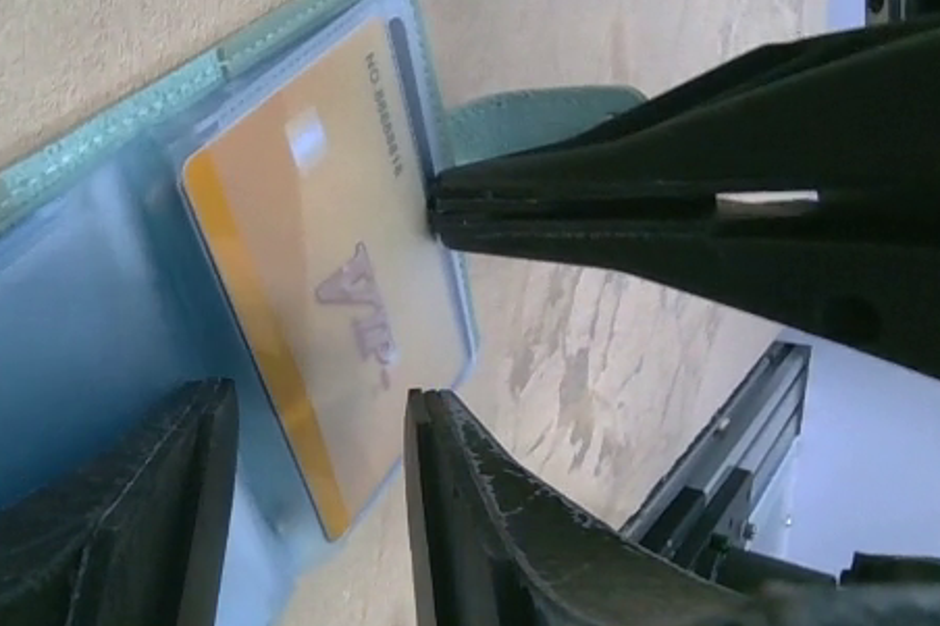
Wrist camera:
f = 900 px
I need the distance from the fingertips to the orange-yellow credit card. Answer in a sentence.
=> The fingertips are 1.5 inches from the orange-yellow credit card.
